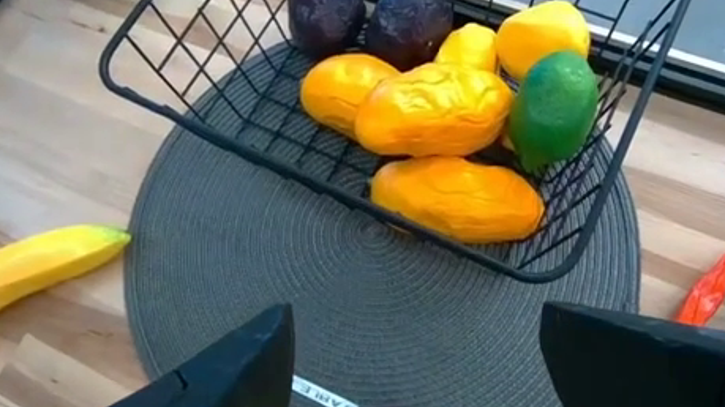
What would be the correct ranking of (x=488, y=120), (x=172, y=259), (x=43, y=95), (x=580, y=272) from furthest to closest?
(x=43, y=95), (x=172, y=259), (x=580, y=272), (x=488, y=120)

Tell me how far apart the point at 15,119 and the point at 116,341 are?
23.0 centimetres

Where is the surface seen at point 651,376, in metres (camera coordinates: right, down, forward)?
(0.041, 0.024, 0.070)

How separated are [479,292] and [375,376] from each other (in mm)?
92

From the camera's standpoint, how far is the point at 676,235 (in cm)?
35.1

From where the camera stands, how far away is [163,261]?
386 millimetres

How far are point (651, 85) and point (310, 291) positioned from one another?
24.5cm

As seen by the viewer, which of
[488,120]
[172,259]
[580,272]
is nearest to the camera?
[488,120]

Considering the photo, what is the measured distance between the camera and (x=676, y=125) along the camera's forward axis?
0.383 meters

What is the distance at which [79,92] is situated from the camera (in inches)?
18.00

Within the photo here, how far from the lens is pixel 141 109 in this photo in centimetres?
44.2

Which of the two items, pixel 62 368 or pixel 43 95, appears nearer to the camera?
pixel 62 368

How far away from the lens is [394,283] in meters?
0.360

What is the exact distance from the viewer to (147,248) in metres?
0.392

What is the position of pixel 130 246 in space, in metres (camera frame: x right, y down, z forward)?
(-0.177, 0.034, 0.393)

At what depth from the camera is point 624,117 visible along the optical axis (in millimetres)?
389

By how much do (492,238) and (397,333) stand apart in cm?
9.1

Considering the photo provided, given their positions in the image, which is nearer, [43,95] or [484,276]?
[484,276]

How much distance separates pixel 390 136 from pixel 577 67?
11.7 centimetres

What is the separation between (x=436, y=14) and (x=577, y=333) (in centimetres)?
32.8

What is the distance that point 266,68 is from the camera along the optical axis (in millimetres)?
443

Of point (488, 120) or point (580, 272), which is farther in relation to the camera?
point (580, 272)

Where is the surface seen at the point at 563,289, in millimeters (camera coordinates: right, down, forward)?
(138, 59, 345)
